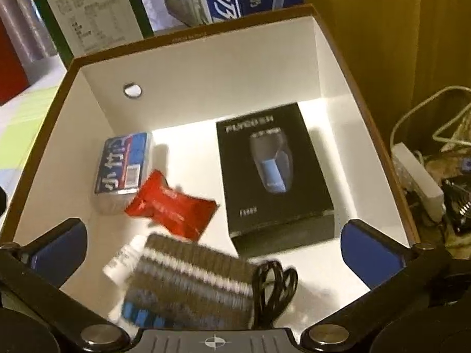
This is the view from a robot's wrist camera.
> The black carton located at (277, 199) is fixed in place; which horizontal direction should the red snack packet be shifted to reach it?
right
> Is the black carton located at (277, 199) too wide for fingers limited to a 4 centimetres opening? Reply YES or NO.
YES
